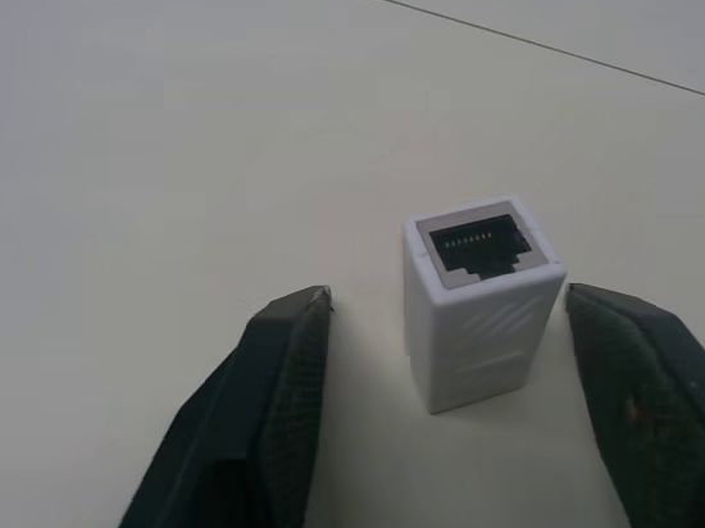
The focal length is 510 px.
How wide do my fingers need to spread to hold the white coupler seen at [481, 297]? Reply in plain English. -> Side to side, the width of the white coupler seen at [481, 297] is about 27 millimeters.
